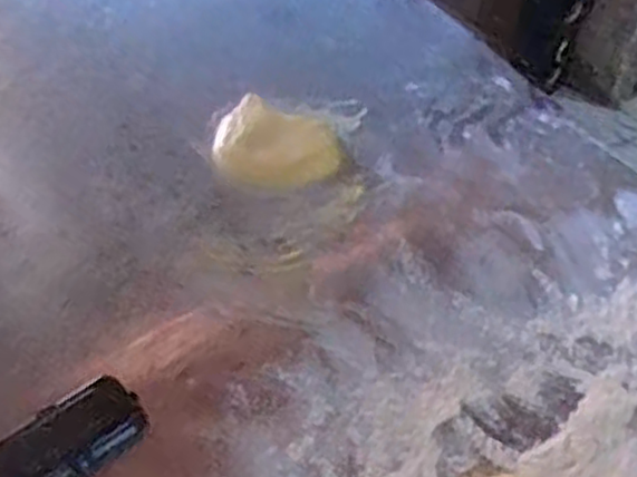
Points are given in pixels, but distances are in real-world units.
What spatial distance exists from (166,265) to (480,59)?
39.3 centimetres

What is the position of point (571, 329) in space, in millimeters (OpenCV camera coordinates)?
(212, 76, 658)

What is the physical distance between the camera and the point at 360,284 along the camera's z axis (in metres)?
0.676

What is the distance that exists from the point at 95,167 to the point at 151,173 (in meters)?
0.052

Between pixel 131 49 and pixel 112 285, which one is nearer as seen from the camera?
pixel 112 285

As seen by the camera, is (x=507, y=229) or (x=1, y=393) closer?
(x=1, y=393)

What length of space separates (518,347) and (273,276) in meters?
0.211

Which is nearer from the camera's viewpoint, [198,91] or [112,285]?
[112,285]

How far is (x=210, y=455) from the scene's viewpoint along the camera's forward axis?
59.3cm

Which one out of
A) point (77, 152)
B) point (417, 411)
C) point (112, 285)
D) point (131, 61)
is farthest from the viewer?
point (131, 61)

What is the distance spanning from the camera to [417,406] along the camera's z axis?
0.615m

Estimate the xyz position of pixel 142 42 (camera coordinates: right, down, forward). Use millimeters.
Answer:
(-186, -206, 887)

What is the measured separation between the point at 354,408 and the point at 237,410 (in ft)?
0.294

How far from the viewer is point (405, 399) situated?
618 millimetres

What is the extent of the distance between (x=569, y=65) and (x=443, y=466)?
183.6 cm

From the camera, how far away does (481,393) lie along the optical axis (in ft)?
2.041

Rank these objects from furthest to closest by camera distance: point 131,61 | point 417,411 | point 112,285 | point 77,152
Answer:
point 131,61
point 77,152
point 112,285
point 417,411

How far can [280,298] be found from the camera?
66.8cm

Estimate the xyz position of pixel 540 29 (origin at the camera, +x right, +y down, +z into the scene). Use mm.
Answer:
(598, -558, 2186)

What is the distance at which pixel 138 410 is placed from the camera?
0.609 meters

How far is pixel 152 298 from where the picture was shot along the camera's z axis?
0.671 metres

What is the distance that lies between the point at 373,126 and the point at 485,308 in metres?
0.220

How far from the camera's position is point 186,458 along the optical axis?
589 millimetres
